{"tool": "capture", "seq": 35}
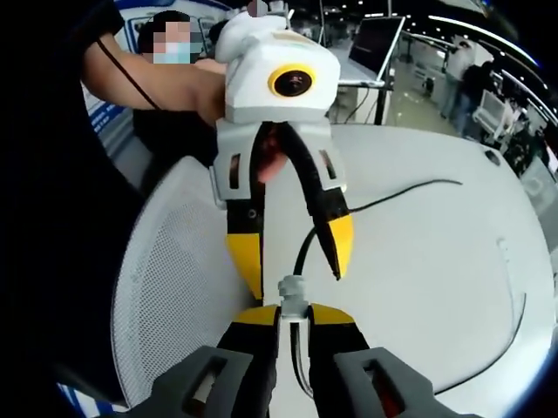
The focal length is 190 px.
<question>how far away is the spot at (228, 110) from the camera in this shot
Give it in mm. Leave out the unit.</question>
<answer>103</answer>
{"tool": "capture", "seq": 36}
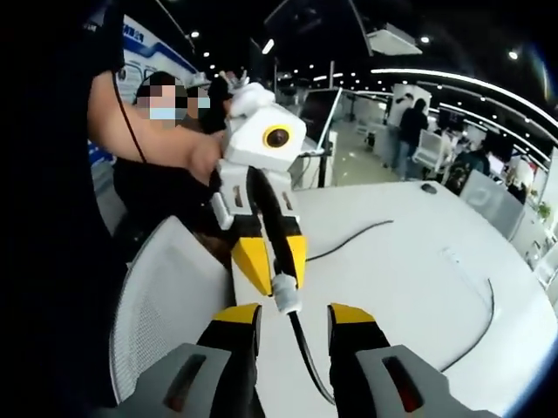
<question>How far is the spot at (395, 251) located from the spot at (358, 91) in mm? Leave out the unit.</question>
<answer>4989</answer>
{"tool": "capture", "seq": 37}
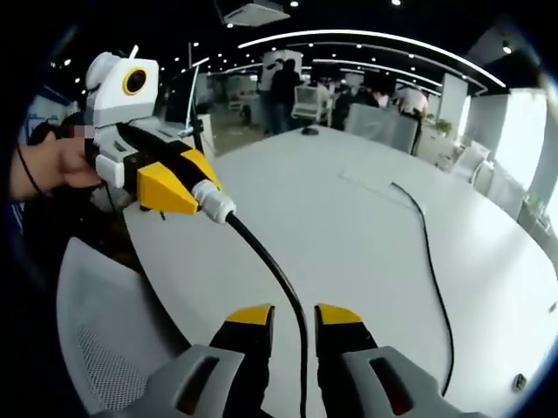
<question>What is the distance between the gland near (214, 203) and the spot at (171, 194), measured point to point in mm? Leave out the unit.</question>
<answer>31</answer>
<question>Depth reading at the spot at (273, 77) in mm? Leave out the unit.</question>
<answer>2526</answer>
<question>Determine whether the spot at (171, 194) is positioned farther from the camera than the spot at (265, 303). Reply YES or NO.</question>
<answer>NO</answer>
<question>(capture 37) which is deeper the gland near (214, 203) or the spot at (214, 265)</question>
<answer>spot at (214, 265)</answer>
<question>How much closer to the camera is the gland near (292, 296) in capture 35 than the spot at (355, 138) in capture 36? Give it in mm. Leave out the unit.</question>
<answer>4100</answer>
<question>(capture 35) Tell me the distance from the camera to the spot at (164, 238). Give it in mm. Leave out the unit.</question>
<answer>204</answer>
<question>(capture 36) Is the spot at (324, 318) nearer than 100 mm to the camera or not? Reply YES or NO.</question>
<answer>NO</answer>
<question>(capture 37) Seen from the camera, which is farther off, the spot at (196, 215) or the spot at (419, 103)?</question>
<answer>spot at (419, 103)</answer>
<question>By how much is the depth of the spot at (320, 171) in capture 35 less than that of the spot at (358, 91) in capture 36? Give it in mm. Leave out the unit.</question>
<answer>3629</answer>
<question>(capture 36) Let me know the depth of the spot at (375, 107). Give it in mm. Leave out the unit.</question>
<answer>3569</answer>
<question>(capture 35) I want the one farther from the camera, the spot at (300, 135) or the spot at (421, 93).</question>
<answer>spot at (421, 93)</answer>
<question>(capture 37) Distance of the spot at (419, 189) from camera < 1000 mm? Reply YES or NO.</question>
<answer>YES</answer>
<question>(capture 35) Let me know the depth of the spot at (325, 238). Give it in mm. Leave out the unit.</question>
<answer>134</answer>
